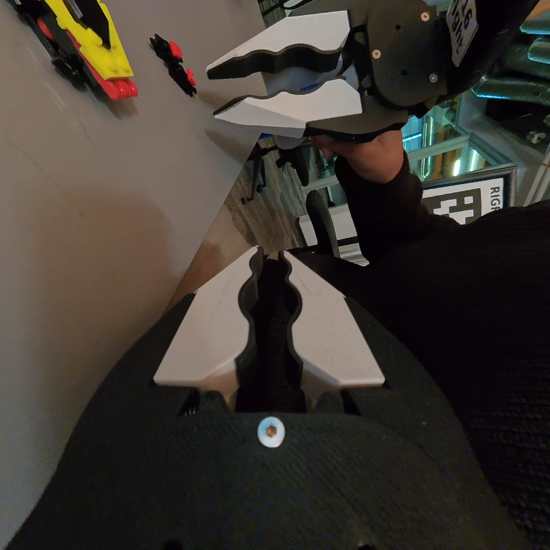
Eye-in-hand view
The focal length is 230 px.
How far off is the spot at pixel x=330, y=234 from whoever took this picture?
approx. 44.4cm

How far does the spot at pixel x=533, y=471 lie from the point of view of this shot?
approx. 10.4cm

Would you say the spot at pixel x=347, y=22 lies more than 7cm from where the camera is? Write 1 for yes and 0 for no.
1

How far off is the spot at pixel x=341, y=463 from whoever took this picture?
approx. 4.6cm

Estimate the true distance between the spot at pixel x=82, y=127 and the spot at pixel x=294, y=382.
approx. 13.6cm

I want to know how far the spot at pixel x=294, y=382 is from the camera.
approx. 7.8cm

